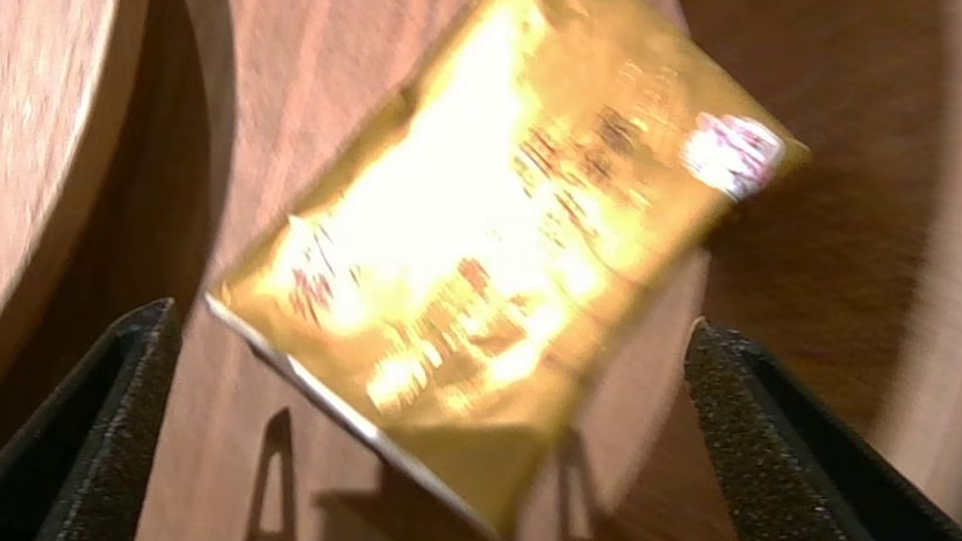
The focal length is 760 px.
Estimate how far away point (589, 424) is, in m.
0.253
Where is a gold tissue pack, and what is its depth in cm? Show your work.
Pixel: (444, 287)
Edge pixels: (345, 424), (676, 29)
Size in pixels = sqrt((676 - 345)**2 + (424 - 29)**2) = 515 px
True size ~ 13.1 cm
Depth = focal length * true size / size in pixels = 760 * 13.1 / 515 = 19.3 cm
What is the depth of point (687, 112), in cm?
18.8
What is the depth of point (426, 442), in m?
0.181
